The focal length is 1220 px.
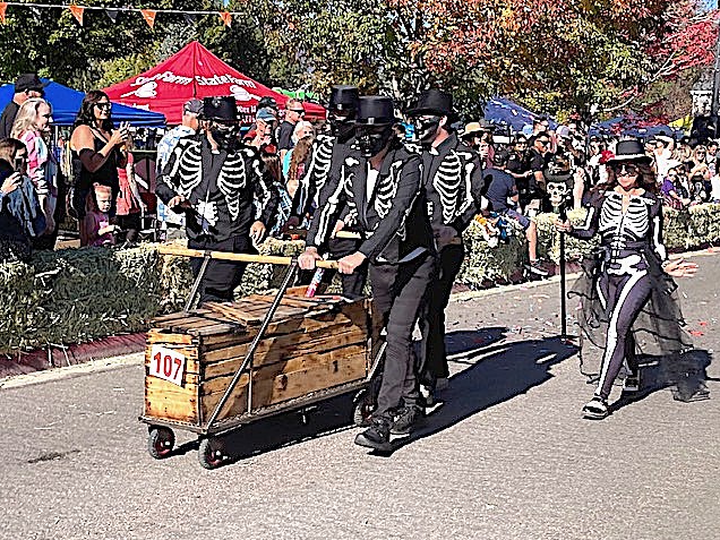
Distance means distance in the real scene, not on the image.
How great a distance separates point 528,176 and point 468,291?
4699mm

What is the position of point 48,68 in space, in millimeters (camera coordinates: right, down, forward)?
(-8506, -5496, 33323)

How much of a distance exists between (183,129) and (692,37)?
2110 centimetres

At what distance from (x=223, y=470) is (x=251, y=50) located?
41252mm

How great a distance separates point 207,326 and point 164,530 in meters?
1.35

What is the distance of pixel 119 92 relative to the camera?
70.7 ft

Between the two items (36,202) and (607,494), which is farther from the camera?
(36,202)

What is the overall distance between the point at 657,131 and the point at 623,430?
22.2m

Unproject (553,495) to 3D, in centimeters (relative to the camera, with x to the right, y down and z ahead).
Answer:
(102, 119, 647)

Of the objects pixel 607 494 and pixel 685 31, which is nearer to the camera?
pixel 607 494

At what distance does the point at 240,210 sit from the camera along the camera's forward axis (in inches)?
329

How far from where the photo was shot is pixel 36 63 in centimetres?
3323

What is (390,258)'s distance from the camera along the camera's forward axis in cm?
730

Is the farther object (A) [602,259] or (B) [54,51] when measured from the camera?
(B) [54,51]

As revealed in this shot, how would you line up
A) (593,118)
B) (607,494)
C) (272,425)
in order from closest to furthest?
1. (607,494)
2. (272,425)
3. (593,118)

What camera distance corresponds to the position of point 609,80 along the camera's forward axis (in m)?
26.3

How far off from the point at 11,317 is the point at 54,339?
0.51m

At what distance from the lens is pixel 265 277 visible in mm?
11727

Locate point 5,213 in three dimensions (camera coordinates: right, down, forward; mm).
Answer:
(-2692, -429, 9268)

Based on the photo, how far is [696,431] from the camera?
310 inches

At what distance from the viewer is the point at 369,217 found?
7406mm

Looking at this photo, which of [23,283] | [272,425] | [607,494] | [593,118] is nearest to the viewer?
[607,494]

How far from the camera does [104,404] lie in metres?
8.51
